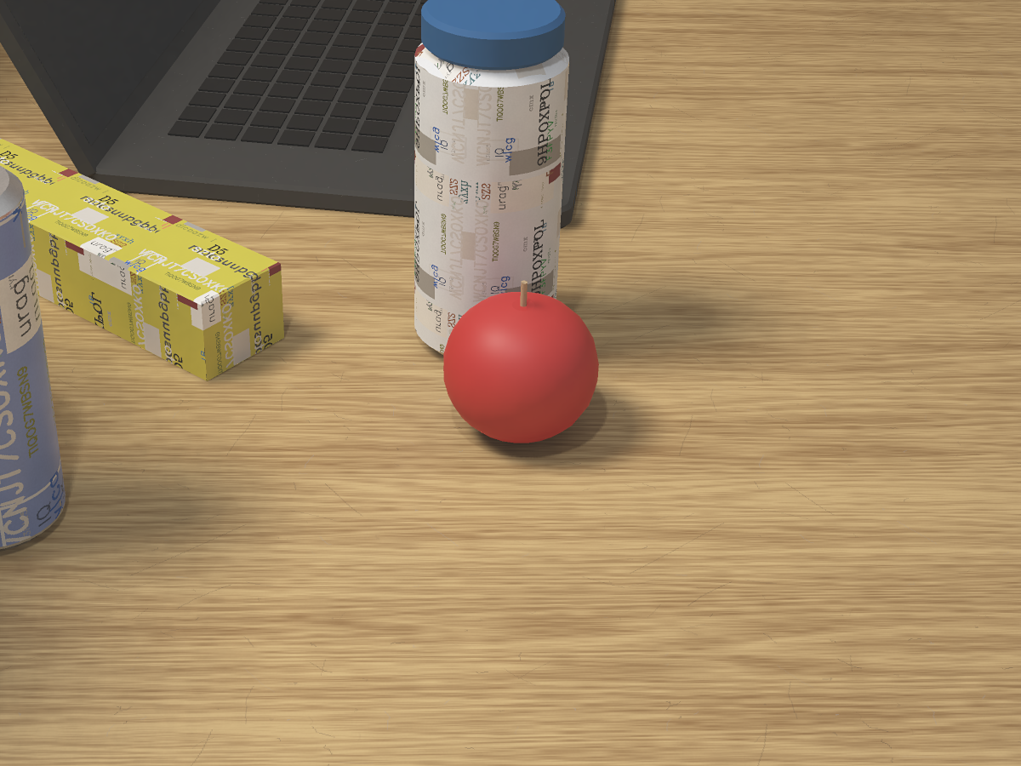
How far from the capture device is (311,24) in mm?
1006

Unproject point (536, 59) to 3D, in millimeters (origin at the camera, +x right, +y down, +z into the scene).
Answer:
(10, -123, 652)

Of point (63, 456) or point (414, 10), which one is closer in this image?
point (63, 456)

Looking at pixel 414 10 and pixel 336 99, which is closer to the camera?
pixel 336 99

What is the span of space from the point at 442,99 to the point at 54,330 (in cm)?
20.6

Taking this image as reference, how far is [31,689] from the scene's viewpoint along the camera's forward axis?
553 millimetres

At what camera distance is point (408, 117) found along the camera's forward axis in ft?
2.97

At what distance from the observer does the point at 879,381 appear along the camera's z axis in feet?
2.38

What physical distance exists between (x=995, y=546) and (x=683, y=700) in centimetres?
14.9

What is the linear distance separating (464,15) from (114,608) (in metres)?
0.26

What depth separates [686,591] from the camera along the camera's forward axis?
1.985ft

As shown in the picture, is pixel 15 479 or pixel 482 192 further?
pixel 482 192

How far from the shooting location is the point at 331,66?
0.95m

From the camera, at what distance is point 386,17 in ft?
3.34

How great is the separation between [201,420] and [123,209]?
0.12 meters

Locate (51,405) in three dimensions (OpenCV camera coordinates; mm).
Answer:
(-162, 8, 605)

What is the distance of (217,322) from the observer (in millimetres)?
698
